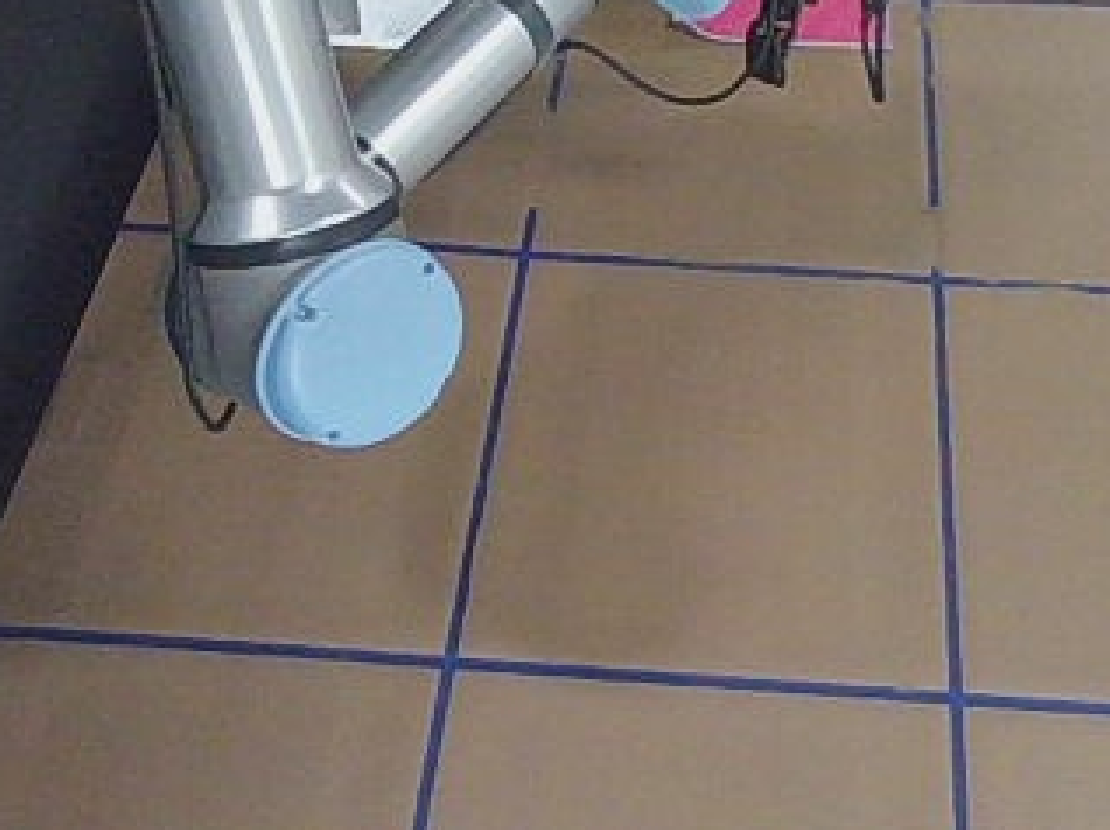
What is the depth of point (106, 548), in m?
1.078
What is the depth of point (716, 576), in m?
1.064
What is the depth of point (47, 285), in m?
1.325
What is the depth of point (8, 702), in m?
1.006
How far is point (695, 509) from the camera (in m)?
1.100
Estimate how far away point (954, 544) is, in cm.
108.4
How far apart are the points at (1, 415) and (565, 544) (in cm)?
59.4
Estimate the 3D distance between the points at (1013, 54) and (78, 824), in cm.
113.3
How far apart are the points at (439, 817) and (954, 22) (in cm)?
97.6
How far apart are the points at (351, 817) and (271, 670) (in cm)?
13.6
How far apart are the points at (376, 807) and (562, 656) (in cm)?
17.4
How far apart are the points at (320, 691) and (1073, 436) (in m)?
0.667
